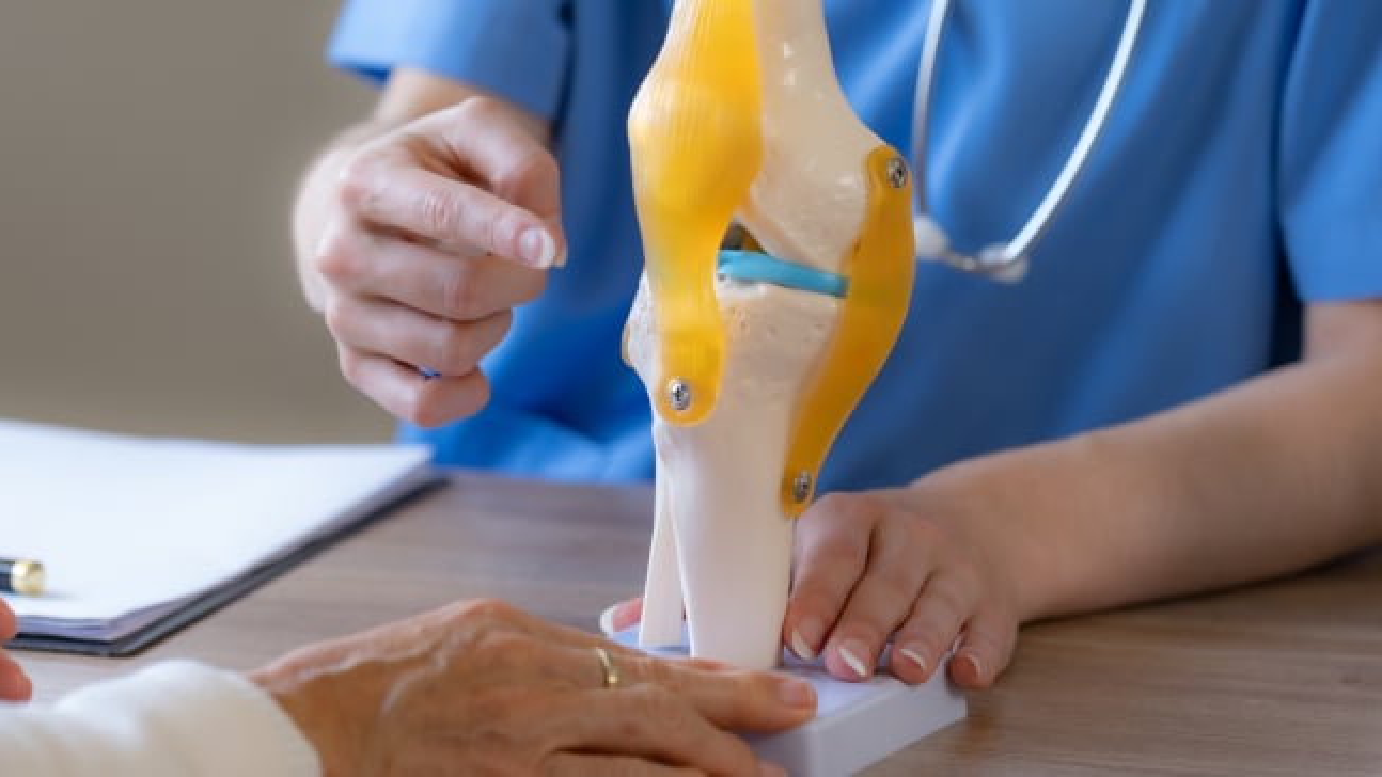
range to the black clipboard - 1.31 metres
